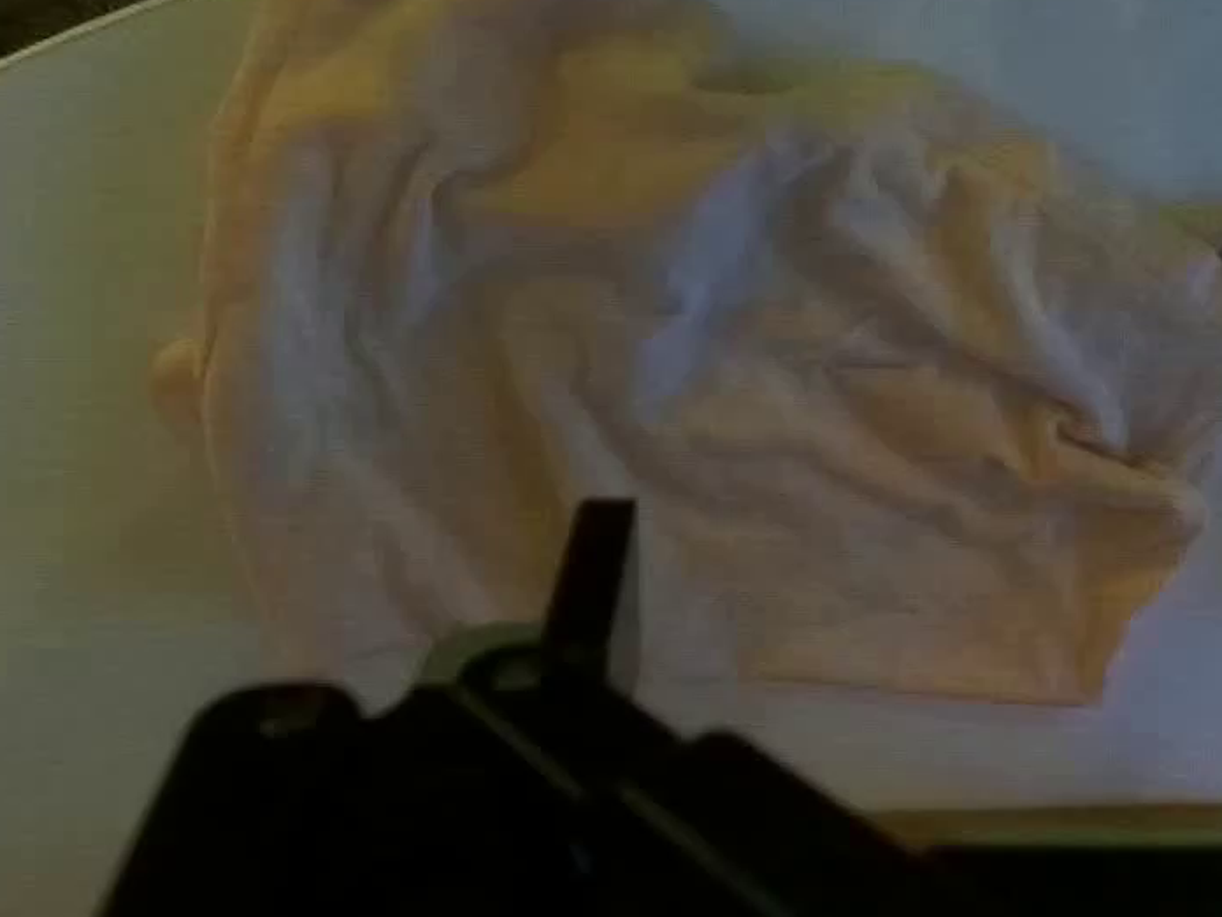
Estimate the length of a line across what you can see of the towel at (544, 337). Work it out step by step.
Actual size ≈ 39.9 cm
Endpoints: (212, 197), (1151, 595)
Size in pixels = √((1151 - 212)² + (595 - 197)²) = 1020 px
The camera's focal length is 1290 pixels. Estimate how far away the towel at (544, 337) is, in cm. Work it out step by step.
Distance = focal length · actual size / size in pixels = 1290 · 39.9 / 1020 = 50.5 cm
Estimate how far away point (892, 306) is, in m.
0.483
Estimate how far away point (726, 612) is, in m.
0.537
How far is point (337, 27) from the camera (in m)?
0.423
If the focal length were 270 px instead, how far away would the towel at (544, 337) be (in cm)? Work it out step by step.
Distance = focal length · actual size / size in pixels = 270 · 39.9 / 1020 = 10.6 cm
